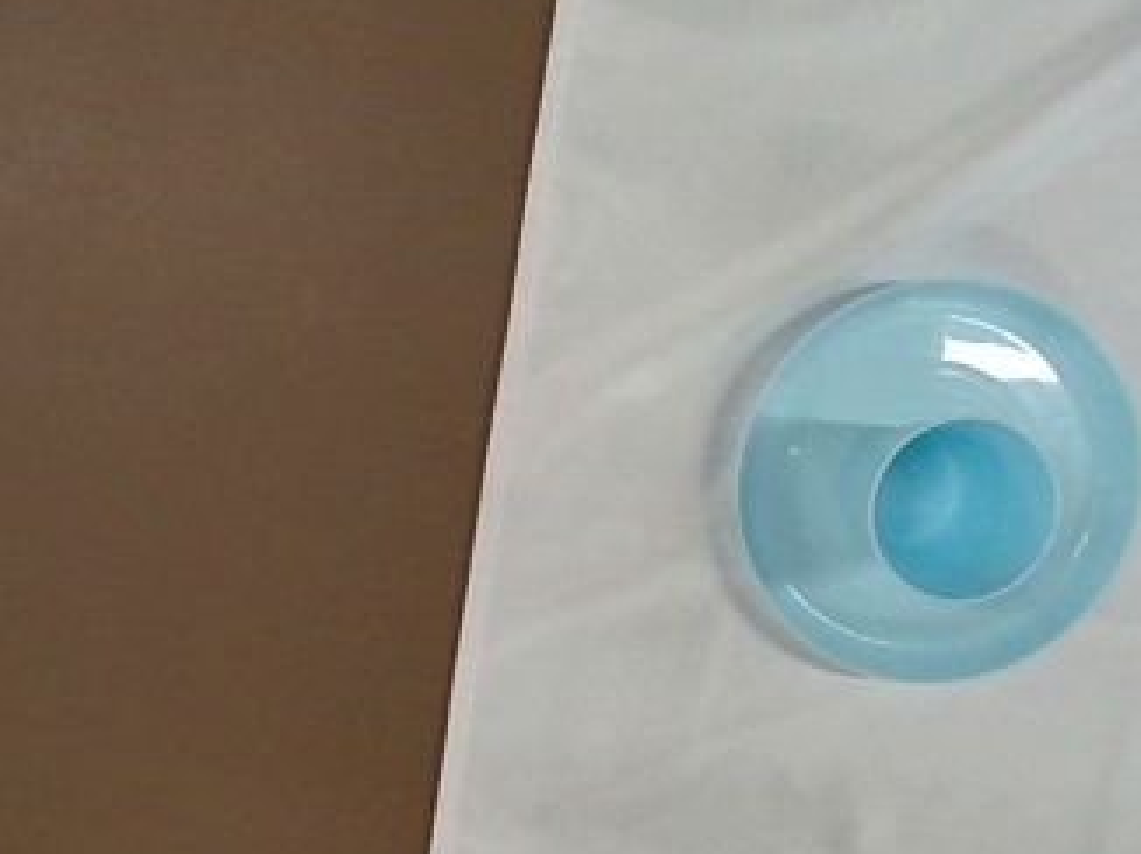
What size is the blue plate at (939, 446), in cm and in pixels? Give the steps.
Physical size ~ 18.2 cm
Opposite edges: (740, 481), (1139, 481)
Size in pixels = 1139 - 740 = 399 px
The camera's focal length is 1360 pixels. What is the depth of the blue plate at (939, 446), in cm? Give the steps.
Distance from the camera = focal length * physical size / size in pixels = 1360 * 18.2 / 399 = 62.0 cm
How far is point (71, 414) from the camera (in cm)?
63.7
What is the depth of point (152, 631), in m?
0.654
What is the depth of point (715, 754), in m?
0.656
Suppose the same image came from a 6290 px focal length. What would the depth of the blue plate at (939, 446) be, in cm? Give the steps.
Distance from the camera = focal length * physical size / size in pixels = 6290 * 18.2 / 399 = 286.9 cm
